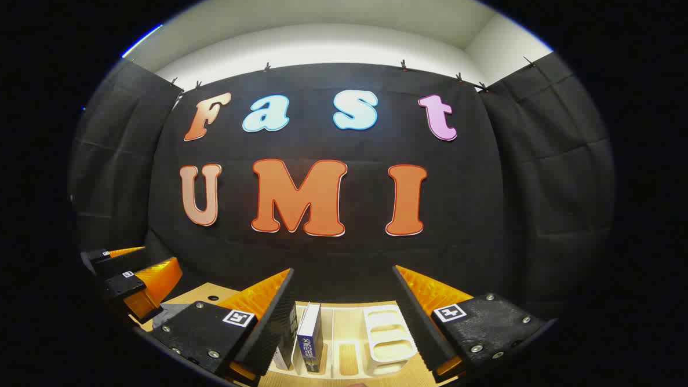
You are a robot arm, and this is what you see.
Tell me the distance from the camera to the point at x=480, y=159. A rough figure will do.
The depth is 0.70 m.
Please give distance of the point at x=286, y=74 from the point at x=219, y=114. A rough figure will do.
That's roughly 0.41 m.
How far away from the viewer does the point at x=219, y=114 sit? A rough figure will do.
That's 0.68 m.
From where this photo was taken, how far away is the point at x=483, y=187? A rough figure will do.
0.69 m, roughly.
How far away does the point at x=272, y=196 sit from the point where this was shot? A rough figure will do.
Somewhere near 0.67 m.
